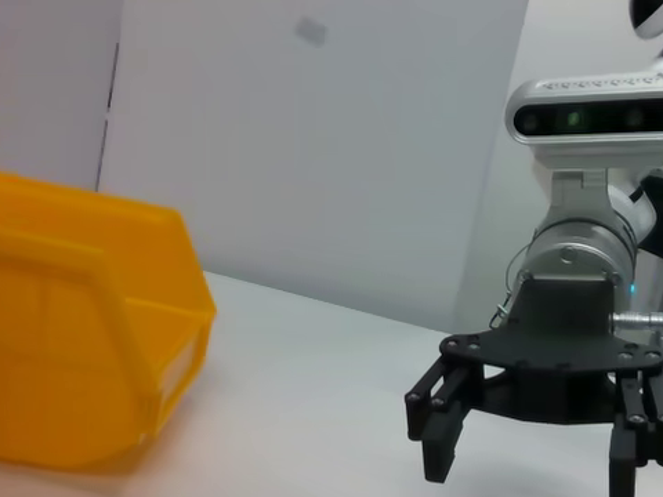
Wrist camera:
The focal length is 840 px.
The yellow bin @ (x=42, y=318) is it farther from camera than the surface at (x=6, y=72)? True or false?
false
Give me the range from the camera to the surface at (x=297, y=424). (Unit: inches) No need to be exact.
22
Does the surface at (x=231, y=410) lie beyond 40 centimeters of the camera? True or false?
true
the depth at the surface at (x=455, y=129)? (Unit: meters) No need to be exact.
0.85
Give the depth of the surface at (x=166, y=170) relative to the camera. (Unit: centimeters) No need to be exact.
90
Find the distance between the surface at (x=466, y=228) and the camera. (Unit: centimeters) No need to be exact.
86
